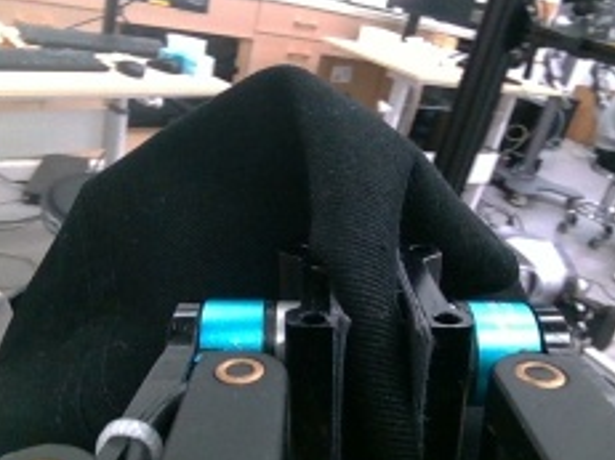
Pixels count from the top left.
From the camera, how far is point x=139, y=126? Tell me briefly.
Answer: From where the picture was taken, point x=139, y=126 is about 2.66 m away.
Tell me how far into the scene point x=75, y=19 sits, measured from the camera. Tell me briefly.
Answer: The depth of point x=75, y=19 is 2.15 m.
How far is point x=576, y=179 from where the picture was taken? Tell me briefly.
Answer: Seen from the camera, point x=576, y=179 lies at a depth of 3.90 m.
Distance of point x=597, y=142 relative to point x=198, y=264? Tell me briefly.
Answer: The straight-line distance between point x=198, y=264 and point x=597, y=142 is 3.58 m.
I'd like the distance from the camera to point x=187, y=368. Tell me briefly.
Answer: In camera coordinates, point x=187, y=368 has a depth of 0.08 m.
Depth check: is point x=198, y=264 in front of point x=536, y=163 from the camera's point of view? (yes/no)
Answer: Yes.
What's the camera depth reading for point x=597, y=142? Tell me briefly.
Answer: Point x=597, y=142 lies at roughly 3.27 m from the camera.
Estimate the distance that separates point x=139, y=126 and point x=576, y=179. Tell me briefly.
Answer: As the crow flies, point x=139, y=126 to point x=576, y=179 is 2.86 m.
